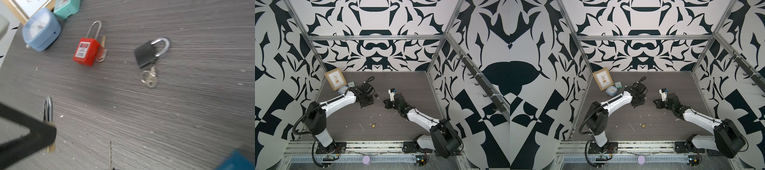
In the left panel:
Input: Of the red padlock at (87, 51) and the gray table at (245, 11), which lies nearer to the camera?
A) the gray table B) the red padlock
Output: A) the gray table
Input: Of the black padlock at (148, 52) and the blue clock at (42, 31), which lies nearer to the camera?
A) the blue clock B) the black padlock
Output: B) the black padlock
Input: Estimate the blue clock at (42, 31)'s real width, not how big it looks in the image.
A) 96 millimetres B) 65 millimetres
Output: A) 96 millimetres
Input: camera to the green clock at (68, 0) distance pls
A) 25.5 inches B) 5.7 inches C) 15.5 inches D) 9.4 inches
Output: C) 15.5 inches
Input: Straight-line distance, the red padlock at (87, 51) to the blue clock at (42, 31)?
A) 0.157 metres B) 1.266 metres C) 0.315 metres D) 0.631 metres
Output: A) 0.157 metres
